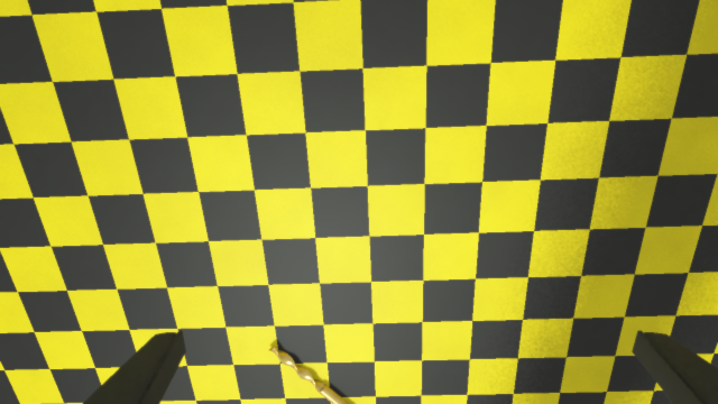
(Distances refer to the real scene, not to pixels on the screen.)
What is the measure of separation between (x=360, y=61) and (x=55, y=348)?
0.689ft

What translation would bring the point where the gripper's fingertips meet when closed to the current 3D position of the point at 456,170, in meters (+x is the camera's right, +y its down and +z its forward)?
(0.030, -0.041, 0.101)

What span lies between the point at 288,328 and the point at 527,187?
13.0 centimetres

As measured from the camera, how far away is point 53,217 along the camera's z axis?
0.20 m

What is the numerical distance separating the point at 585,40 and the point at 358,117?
89mm

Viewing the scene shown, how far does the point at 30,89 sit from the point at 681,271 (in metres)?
0.29

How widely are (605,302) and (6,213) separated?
0.28 m

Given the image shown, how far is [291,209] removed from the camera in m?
0.20

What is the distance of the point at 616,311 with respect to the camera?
0.722 feet

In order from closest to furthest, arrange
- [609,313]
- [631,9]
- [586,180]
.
[631,9], [586,180], [609,313]

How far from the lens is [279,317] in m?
0.22

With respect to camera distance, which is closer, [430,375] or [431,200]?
[431,200]

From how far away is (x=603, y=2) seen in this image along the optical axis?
0.17m

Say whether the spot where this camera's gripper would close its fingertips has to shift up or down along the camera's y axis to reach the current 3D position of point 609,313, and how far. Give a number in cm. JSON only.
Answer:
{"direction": "down", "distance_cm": 2.6}

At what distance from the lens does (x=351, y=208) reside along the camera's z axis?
200 millimetres

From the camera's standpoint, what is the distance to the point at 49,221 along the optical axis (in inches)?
8.06

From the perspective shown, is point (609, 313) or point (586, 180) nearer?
point (586, 180)

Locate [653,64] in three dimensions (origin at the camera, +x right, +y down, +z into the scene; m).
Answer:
(0.111, -0.052, 0.174)

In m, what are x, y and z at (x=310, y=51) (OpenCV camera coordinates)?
(-0.018, -0.057, 0.173)

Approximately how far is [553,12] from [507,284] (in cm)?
11.7

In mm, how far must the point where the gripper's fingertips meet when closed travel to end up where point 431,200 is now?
112

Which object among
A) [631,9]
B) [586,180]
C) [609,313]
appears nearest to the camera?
[631,9]

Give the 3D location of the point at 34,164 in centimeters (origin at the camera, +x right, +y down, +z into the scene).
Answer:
(-13.7, -1.6, 19.4)

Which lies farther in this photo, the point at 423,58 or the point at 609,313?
the point at 609,313

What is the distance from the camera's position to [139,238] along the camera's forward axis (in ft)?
0.68

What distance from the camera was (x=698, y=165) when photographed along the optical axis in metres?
0.19
